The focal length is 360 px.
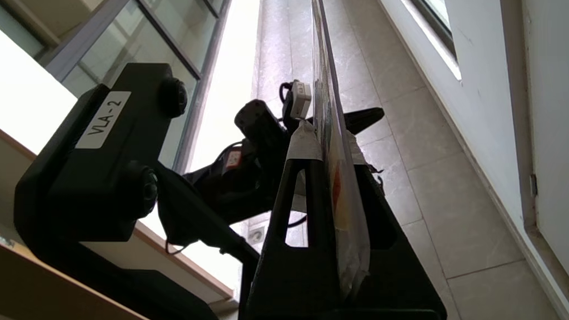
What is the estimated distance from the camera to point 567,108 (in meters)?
0.62

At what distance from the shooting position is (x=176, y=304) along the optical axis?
18.4 cm

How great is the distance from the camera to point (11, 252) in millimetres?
1049

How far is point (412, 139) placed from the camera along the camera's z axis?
2.01 meters

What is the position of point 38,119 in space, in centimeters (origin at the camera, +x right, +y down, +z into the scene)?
(-69.4, -11.4, 102.5)

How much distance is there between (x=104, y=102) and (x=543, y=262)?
4.503 feet

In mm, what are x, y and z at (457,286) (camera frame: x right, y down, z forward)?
(677, 494, 1399)

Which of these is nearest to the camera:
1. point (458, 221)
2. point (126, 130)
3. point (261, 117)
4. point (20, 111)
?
point (126, 130)

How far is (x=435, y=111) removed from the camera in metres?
2.03

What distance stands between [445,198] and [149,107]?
1.74m

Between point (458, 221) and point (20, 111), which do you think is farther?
point (458, 221)

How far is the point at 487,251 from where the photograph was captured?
1410mm

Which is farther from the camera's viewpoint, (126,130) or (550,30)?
(550,30)

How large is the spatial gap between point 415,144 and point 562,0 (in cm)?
150.8

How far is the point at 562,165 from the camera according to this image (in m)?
0.74

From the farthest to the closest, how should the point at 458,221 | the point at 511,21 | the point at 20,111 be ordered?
1. the point at 458,221
2. the point at 20,111
3. the point at 511,21

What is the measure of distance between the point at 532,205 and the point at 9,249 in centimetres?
156.4

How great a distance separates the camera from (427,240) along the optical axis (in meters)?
1.59

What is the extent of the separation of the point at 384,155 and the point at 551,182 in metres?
1.22

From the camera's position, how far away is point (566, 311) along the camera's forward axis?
1.09 m

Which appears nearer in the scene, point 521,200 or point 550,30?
point 550,30

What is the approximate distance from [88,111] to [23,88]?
43.06 inches

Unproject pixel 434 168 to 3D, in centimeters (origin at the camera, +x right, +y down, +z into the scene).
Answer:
(76.5, 4.0, 180.8)
